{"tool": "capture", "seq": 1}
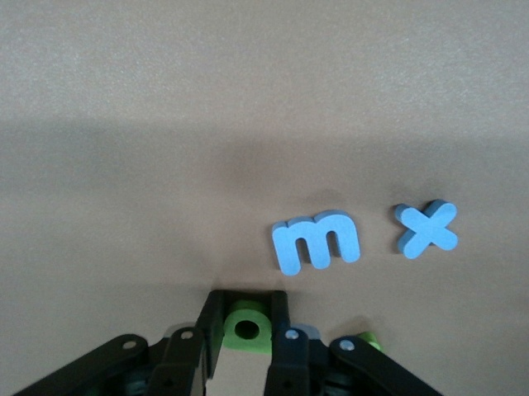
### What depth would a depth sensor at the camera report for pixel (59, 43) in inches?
5.1 in

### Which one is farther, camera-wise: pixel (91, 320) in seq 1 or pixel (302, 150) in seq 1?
pixel (91, 320) in seq 1

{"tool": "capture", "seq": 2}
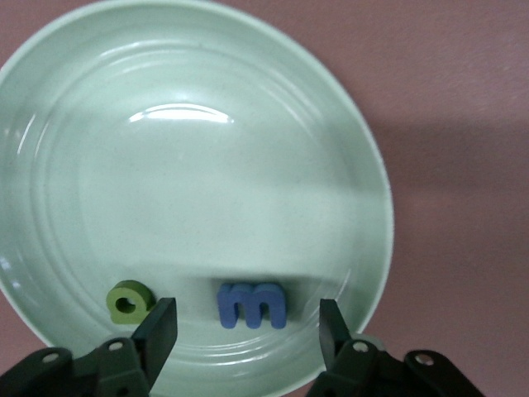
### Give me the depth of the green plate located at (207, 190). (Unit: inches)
6.4 in

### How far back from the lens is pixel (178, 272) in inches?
7.0 in

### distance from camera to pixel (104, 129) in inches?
6.3 in

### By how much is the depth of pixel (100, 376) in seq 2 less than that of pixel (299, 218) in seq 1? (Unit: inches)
2.1 in

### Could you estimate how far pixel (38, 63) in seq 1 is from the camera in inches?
5.1 in

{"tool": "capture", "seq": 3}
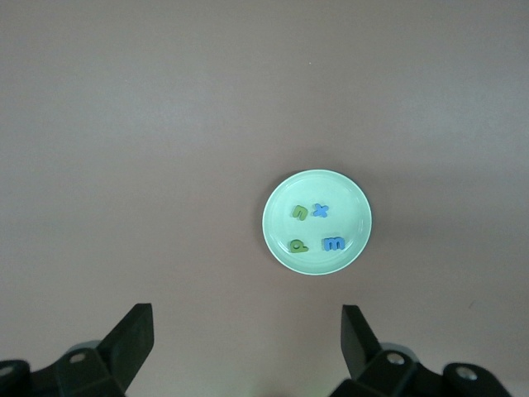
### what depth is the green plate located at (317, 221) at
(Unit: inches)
24.1 in

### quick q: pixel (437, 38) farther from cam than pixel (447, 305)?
no

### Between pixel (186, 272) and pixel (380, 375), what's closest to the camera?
pixel (380, 375)

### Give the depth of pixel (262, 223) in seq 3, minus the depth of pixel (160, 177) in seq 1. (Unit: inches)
17.6 in

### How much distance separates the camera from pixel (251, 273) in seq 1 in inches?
6.0 in

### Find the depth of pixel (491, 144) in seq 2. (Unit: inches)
5.8 in

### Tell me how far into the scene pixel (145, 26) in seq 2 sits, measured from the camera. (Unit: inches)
5.2 in

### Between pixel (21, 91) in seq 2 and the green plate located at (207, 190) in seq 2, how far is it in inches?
3.7 in

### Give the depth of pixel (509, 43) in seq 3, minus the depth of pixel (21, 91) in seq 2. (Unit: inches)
16.2 in

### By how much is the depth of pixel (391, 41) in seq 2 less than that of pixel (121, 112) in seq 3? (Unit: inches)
17.4 in

